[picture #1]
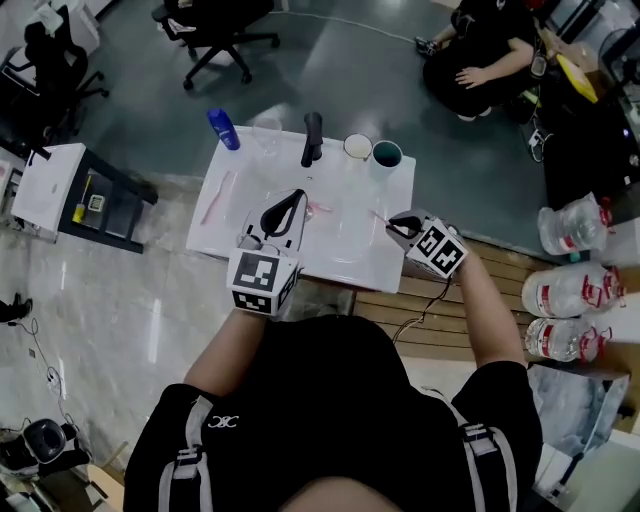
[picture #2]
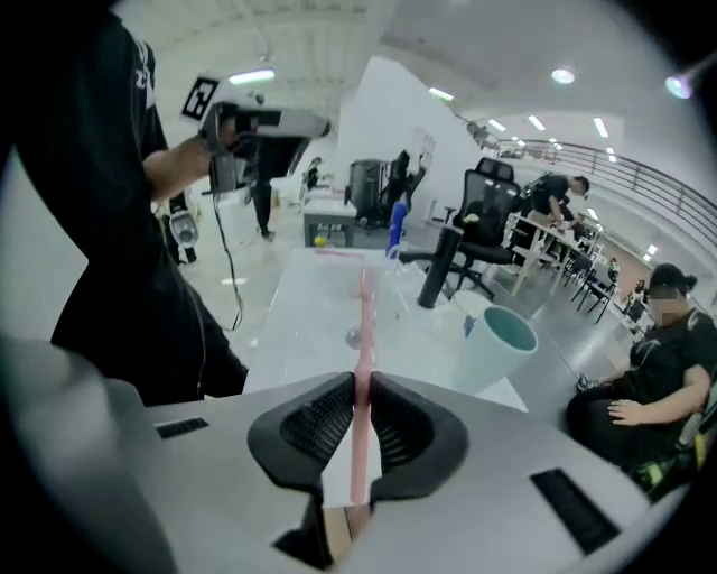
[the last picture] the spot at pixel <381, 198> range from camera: 209 centimeters
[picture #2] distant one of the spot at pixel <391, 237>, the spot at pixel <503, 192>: The spot at pixel <503, 192>
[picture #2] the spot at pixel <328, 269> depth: 49 centimeters
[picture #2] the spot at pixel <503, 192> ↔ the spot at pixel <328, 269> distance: 164 centimeters
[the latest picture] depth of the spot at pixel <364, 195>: 242 centimeters
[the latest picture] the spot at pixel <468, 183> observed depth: 124 centimeters
